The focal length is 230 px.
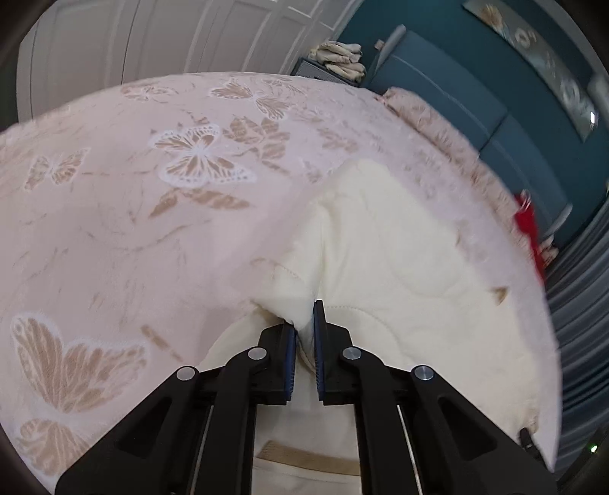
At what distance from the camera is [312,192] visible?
250 mm

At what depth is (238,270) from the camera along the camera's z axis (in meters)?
0.157

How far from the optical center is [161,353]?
10.1cm

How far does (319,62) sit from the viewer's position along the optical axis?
1.294 meters

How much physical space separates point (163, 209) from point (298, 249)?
0.106 metres

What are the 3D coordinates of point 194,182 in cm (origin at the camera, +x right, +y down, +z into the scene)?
(-9.4, -5.6, 18.0)

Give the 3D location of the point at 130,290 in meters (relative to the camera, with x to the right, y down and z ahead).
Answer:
(-0.104, 0.025, 0.110)

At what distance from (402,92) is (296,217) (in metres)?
1.341

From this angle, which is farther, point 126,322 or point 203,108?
point 203,108

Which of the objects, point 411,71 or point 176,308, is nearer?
point 176,308

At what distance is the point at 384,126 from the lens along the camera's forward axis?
2.207ft

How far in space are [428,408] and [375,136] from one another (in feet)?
1.954

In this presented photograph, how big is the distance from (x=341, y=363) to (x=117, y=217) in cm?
16.8

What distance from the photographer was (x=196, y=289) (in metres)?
0.134

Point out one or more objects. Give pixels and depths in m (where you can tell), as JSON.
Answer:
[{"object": "blue padded headboard", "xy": [457, 103], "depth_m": 1.087}, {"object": "tan trim band", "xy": [305, 459]}, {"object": "large cream quilted garment", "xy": [400, 267]}, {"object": "pink butterfly-print bedspread", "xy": [152, 229], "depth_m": 0.139}]

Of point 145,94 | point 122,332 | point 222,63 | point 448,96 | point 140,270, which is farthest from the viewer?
point 448,96

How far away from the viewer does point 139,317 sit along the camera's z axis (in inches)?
4.16

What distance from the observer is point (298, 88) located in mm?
495
